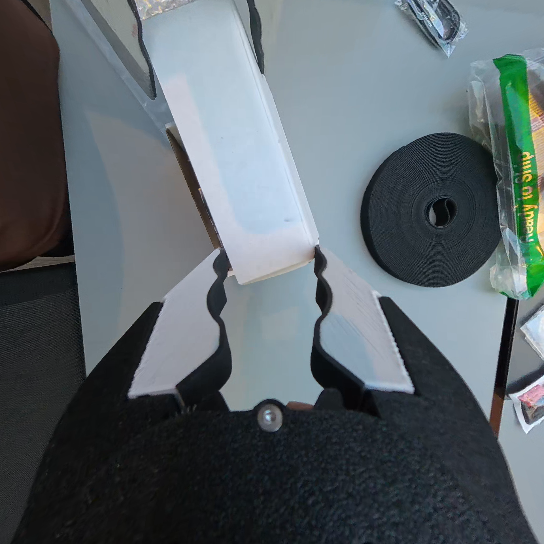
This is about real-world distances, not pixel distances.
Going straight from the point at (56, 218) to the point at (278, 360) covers 31.5 cm.
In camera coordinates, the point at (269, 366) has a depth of 30.9 cm.
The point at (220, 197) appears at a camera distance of 13.4 cm.
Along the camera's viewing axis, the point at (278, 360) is 31.0 cm out.
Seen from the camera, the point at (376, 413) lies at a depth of 5.7 cm.
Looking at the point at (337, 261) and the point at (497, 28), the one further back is the point at (497, 28).
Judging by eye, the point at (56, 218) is 25.7 cm from the camera.
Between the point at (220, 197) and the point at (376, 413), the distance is 12.4 cm.
